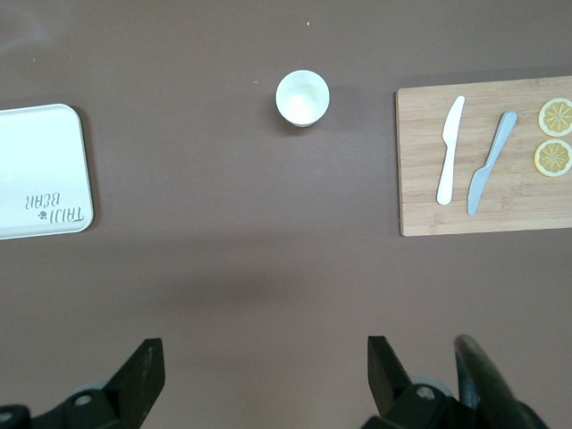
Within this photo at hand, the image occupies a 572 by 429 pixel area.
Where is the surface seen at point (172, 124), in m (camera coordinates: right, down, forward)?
(-0.196, -0.155, 0.586)

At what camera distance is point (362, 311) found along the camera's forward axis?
59.5 cm

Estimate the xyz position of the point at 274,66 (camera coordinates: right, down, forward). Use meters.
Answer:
(-0.022, -0.247, 0.571)

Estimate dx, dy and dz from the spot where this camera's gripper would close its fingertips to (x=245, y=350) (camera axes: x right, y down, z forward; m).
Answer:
(-0.065, 0.179, 0.447)

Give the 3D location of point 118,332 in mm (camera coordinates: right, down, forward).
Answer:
(-307, 210, 620)

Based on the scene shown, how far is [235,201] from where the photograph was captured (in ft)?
1.939

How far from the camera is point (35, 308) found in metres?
0.625

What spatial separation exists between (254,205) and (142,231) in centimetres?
20.3

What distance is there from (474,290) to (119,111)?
0.677 meters

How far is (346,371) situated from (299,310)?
0.136 meters

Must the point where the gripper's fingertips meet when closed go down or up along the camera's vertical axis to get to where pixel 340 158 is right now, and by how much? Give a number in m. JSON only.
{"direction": "up", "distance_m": 0.155}

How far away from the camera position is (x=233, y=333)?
0.610 m

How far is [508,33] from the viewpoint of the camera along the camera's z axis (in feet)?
1.796

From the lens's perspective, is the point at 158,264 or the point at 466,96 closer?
the point at 466,96

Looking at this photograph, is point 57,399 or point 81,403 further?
point 57,399

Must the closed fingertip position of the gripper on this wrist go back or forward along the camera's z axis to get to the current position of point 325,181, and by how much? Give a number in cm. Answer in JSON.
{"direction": "forward", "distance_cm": 41.7}

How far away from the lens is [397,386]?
0.112m

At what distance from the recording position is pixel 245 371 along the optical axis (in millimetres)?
614

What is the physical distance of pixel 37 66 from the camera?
1.934 feet

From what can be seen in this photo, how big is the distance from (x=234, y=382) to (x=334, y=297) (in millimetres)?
239

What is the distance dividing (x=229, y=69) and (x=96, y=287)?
0.448m

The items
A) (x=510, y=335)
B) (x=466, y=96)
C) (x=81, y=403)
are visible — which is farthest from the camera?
(x=510, y=335)

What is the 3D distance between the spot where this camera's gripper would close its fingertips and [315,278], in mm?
437

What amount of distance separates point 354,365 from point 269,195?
0.331 metres

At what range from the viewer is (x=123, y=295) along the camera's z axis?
615mm

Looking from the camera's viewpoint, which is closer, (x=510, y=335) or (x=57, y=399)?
(x=510, y=335)

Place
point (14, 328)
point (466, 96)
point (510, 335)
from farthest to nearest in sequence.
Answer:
point (14, 328) → point (510, 335) → point (466, 96)
